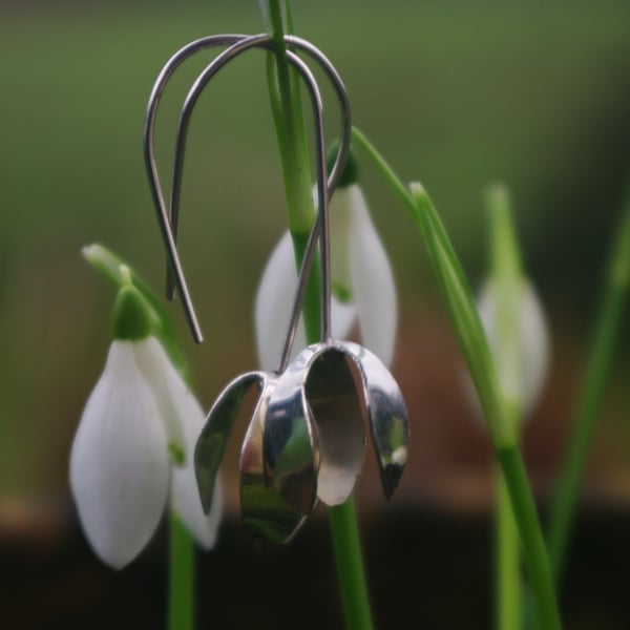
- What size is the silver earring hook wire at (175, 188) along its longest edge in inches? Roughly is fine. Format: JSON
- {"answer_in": 1}
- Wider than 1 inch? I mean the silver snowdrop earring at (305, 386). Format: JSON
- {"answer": false}
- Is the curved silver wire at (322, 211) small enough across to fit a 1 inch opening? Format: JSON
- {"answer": true}
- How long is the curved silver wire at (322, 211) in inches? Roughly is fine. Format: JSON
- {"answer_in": 1}
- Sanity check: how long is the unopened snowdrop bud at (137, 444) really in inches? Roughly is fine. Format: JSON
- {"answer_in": 1}
